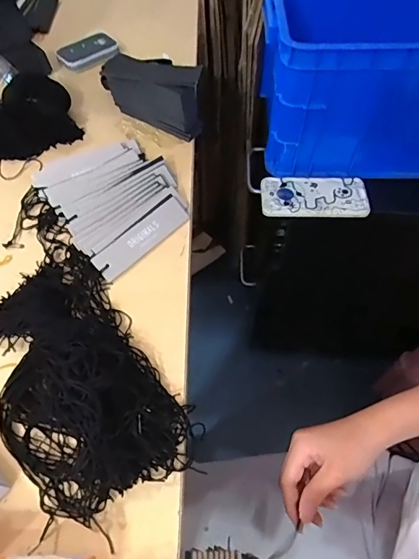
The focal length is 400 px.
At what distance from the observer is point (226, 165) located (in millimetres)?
1017

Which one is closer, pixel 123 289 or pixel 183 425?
pixel 183 425

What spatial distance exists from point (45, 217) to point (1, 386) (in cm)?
20.5

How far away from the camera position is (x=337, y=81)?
527 millimetres

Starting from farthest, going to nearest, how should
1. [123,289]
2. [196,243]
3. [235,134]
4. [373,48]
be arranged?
[196,243] > [235,134] > [373,48] > [123,289]

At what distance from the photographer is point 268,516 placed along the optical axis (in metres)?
0.488

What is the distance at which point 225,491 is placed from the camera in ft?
1.709

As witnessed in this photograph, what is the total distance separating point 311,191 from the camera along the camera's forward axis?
64.3cm

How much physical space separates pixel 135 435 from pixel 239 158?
79.4cm

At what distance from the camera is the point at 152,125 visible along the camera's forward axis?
0.580 m

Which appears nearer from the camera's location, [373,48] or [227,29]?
[373,48]

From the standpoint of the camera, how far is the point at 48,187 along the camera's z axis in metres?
0.498

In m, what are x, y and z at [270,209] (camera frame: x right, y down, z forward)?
(0.096, -0.111, 0.631)

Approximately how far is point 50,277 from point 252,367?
0.750 metres

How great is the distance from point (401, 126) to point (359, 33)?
0.372 m

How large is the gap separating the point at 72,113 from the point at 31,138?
0.089m

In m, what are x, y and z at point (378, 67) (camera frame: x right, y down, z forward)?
(0.208, -0.261, 0.492)

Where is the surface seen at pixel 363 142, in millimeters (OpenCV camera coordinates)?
(239, -214, 625)

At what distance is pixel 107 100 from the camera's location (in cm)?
60.4

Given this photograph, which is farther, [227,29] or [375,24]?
[227,29]

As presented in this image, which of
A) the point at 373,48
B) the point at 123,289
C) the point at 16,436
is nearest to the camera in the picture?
the point at 16,436

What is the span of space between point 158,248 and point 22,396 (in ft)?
0.670

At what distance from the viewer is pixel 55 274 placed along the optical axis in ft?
1.436
